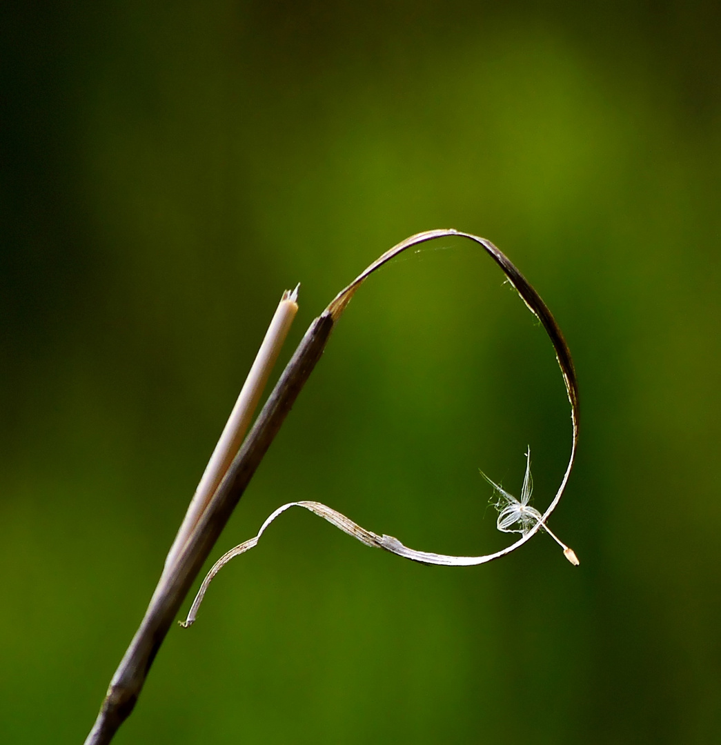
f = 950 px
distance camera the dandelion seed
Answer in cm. 11.4
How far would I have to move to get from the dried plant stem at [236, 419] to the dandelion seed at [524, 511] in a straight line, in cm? 4.2
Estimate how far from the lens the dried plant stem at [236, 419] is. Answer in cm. 8.8
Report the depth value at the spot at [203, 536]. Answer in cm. 8.3
